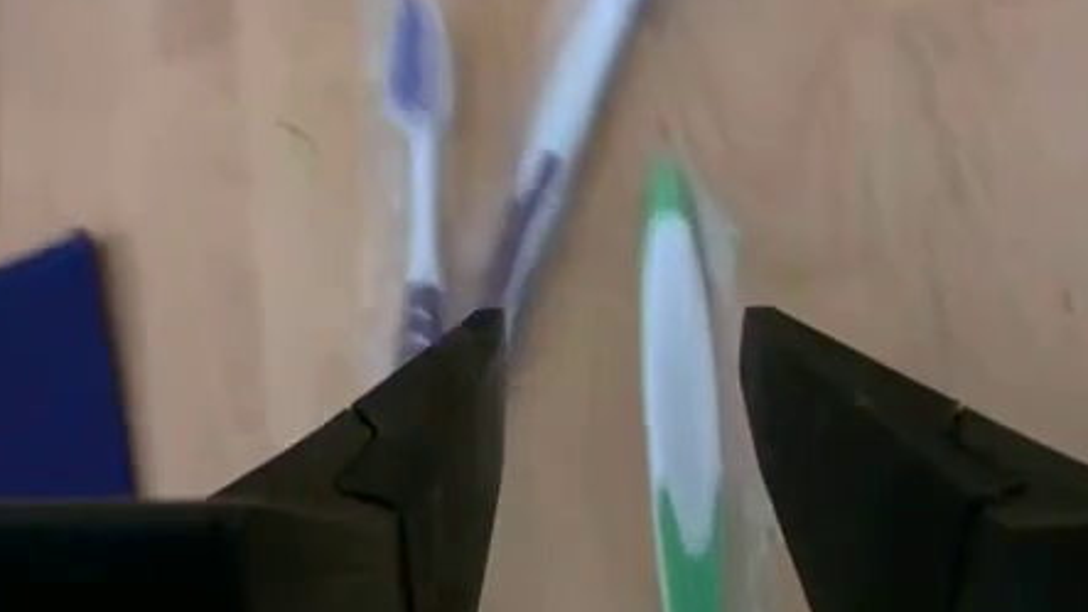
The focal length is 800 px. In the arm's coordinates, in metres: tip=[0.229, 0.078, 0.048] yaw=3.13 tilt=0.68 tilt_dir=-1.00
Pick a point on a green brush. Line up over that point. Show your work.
Green brush: pixel (679, 384)
Going straight down, the gripper lands at: (697, 342)
Offset right in the picture ≈ -0.003 m
Offset up in the picture ≈ -0.008 m
Picture right, in the arm's axes = (cos(yaw), sin(yaw)) = (cos(3.13), sin(3.13)) = (-1.000, 0.012)
Picture up, in the arm's axes = (-sin(yaw), cos(yaw)) = (-0.012, -1.000)
Move = offset right * picture right + offset up * picture up = -0.003 * (-1.000, 0.012) + (-0.008) * (-0.012, -1.000) = (0.003, 0.008) m
Goal = tip + move = (0.229, 0.078) + (0.003, 0.008) = (0.232, 0.086) m
Distance to move = sqrt(0.003^2 + 0.008^2) = 0.009 m
Already lined up (within 0.02 m)? 0.009 < 0.02, so yes
